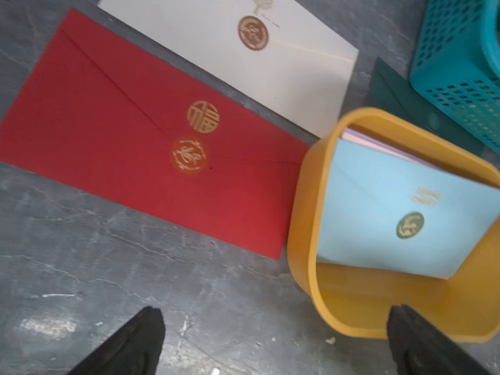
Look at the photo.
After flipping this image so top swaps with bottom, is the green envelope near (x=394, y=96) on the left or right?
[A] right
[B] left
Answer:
A
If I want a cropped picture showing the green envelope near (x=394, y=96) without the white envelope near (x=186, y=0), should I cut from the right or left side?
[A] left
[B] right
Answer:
A
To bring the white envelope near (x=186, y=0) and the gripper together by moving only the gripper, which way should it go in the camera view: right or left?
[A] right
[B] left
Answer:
B
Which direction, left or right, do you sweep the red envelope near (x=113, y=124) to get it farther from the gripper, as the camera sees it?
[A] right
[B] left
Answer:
B
